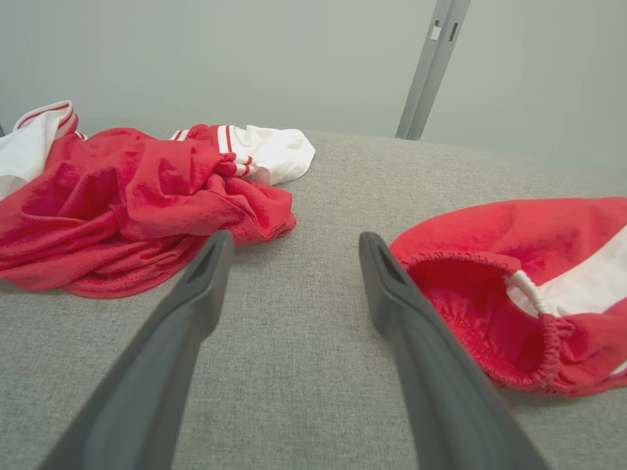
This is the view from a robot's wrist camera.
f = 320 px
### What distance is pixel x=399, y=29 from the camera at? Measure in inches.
23.7

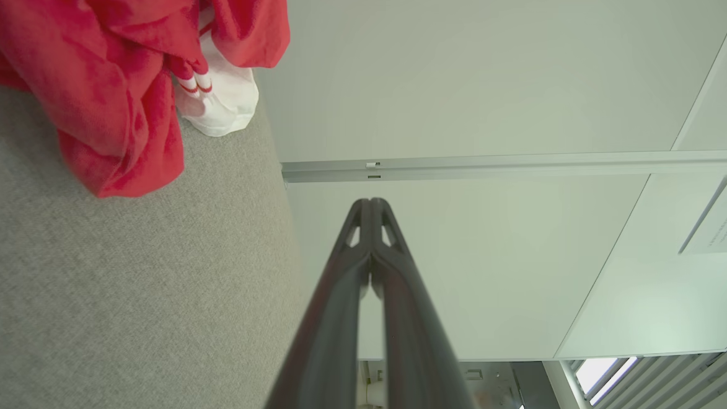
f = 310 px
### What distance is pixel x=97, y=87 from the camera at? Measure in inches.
3.6

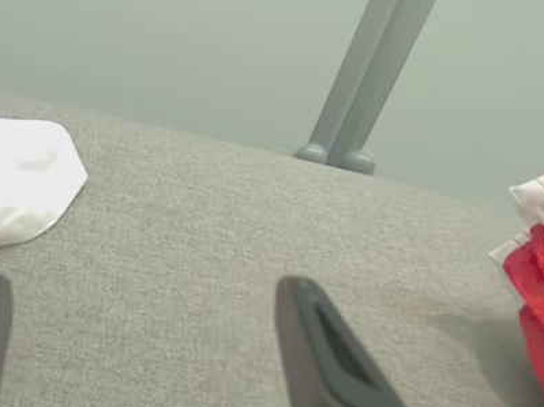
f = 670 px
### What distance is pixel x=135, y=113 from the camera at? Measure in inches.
27.5

